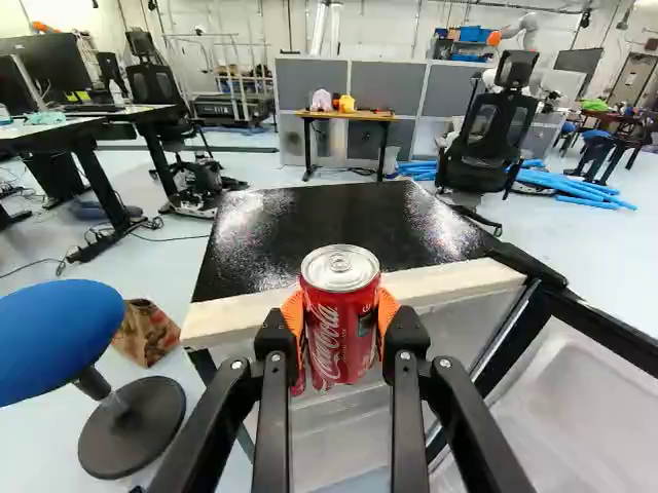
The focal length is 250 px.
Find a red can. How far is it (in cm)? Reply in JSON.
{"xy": [340, 330], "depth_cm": 16.8}
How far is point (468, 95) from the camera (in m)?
2.722
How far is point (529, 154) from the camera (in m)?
1.840
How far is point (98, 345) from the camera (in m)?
0.485
